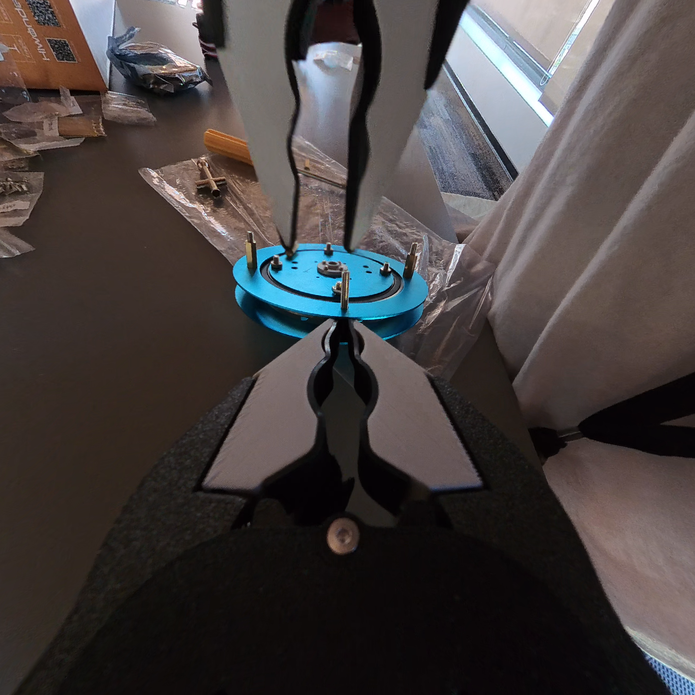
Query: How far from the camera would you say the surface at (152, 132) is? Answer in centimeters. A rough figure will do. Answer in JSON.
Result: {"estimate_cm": 29}
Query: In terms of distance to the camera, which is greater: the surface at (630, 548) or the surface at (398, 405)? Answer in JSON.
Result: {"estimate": "surface at (630, 548)"}
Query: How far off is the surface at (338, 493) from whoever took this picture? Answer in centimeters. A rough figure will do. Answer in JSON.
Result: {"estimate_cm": 16}
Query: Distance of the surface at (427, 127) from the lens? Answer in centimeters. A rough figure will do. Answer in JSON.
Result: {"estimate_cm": 218}
